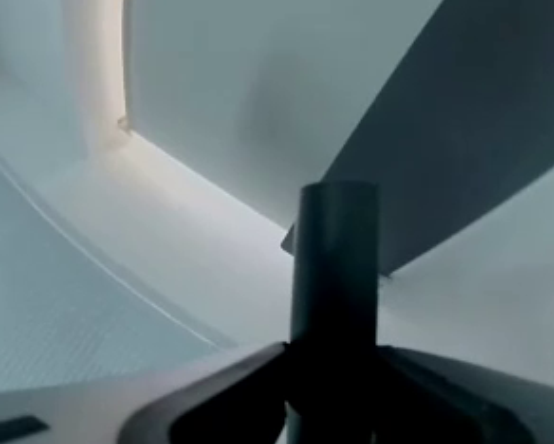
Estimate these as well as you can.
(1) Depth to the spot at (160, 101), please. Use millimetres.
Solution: approximately 793 mm
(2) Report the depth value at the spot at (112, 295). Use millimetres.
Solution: approximately 794 mm
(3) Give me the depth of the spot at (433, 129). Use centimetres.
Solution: approximately 31.2 cm
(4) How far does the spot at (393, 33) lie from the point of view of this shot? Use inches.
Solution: approximately 15.4 in
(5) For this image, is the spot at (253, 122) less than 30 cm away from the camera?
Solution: nope
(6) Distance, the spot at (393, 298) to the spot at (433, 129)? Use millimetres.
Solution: approximately 347 mm
